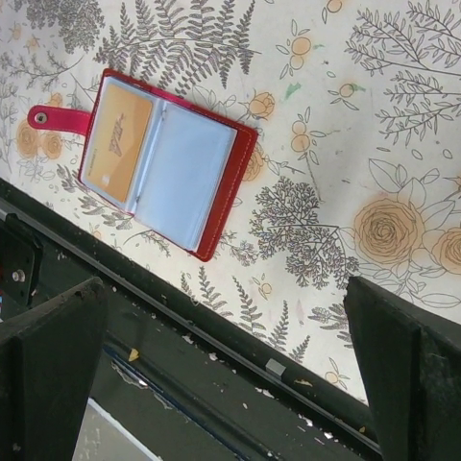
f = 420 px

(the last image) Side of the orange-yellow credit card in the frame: left.
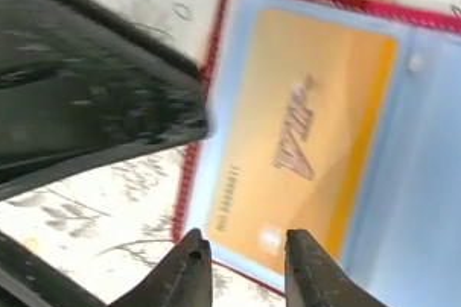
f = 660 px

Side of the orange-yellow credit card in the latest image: right.
